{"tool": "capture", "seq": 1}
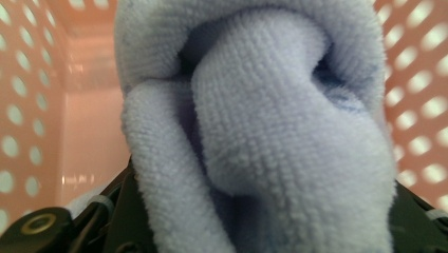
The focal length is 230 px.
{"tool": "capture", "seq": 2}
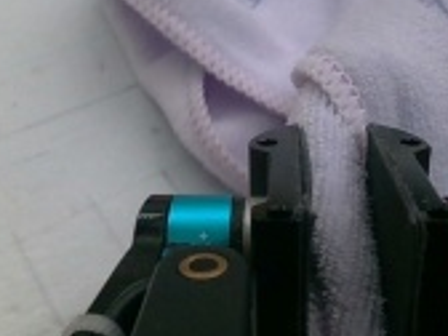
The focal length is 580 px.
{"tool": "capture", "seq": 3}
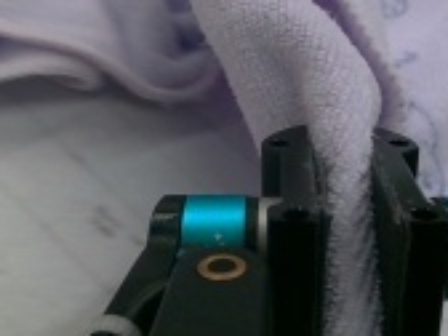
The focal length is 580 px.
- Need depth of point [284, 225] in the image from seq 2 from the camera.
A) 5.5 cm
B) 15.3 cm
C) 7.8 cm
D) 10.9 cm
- C) 7.8 cm
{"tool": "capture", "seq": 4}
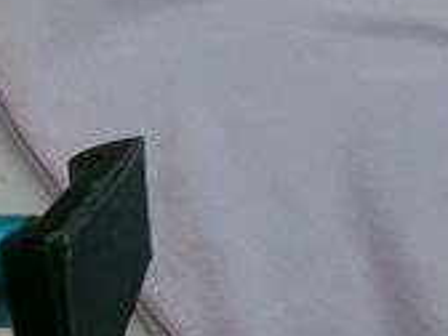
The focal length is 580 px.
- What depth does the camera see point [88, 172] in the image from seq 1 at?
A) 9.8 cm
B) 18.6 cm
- B) 18.6 cm
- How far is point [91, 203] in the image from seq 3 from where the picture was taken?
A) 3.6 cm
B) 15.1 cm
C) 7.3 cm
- B) 15.1 cm
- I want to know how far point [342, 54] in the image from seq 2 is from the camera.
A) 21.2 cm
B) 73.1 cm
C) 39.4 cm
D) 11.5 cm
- D) 11.5 cm
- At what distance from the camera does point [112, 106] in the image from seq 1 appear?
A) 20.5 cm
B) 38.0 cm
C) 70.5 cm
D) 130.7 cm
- A) 20.5 cm
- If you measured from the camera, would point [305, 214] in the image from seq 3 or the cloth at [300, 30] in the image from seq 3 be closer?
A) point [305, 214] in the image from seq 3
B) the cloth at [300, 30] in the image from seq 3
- A) point [305, 214] in the image from seq 3
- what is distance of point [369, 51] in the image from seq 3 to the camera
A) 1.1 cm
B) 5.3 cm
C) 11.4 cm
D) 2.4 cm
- C) 11.4 cm
